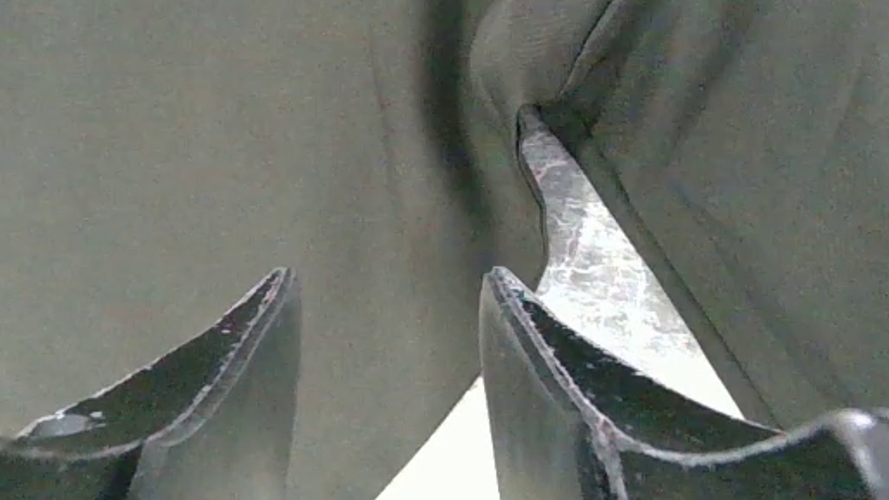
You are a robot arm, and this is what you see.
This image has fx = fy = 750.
(1) Distance from the jaw tips to the fabric at (173, 14) along the approach axis? A rough figure will do.
Solution: 90 mm
(2) If the gripper were to line up with the fabric at (173, 14), would it shift left or right?
Solution: left
